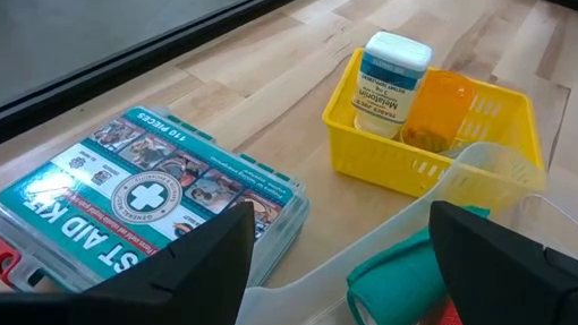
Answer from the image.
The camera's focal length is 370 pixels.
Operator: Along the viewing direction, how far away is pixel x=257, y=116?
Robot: ~12.9 inches.
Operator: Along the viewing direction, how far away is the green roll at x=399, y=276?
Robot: ~7.9 inches.
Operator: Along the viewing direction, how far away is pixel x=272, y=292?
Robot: ~8.3 inches.
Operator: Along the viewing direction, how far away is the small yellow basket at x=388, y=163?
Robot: ~10.1 inches.
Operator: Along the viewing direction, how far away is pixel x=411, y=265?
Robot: ~8.1 inches.
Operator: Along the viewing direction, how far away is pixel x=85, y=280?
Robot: ~6.9 inches.
